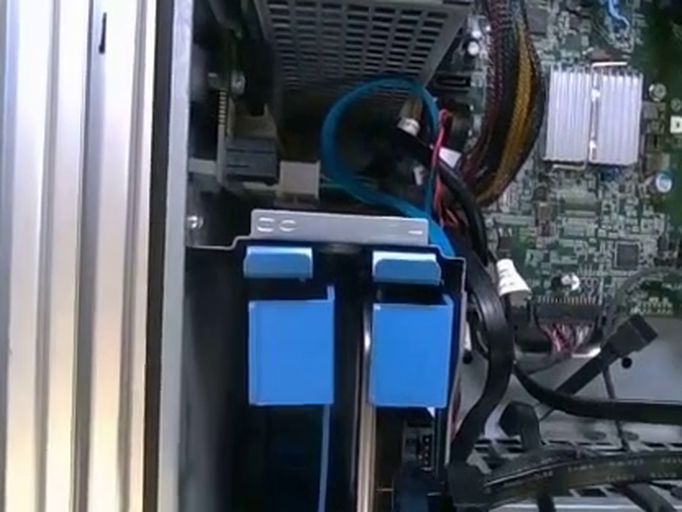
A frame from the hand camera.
**Question:** distance camera the disk at (405, 345)
(in cm) Just the number.
**Answer:** 16.1

**Question:** Need to know if the spot at pixel (212, 0) is further from the camera than the spot at pixel (381, 212).
**Answer:** No

**Question:** the depth at the spot at pixel (659, 128)? (in cm) Just the number.
**Answer:** 30.1

**Question:** Camera-to-spot at pixel (592, 478) range? (in cm) Just the number.
**Answer:** 17.3

